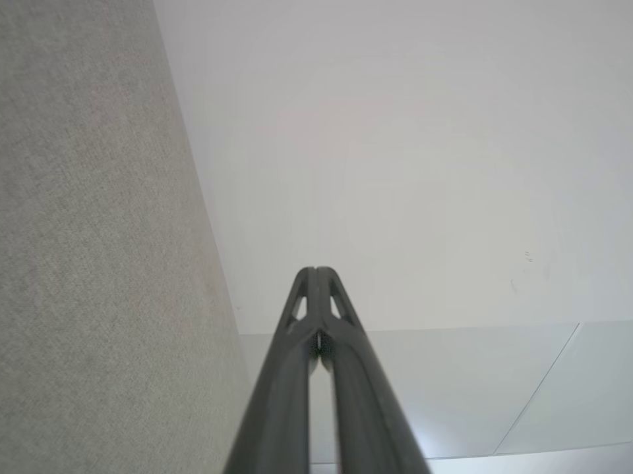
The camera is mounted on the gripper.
Estimate how far from the lens the point at [44, 403] is. (Unit: mm) 170 millimeters
The point at [10, 444] closer than the point at [64, 97]? Yes
From the camera's viewpoint, is the point at [229, 411] closer in than the point at [107, 90]? No
Measure how far the point at [10, 444] and the point at [107, 90] are from each other. (Unit: mm) 224 millimeters
Between the point at [64, 97] and the point at [229, 411], what's the distance (mm)? 457 millimeters
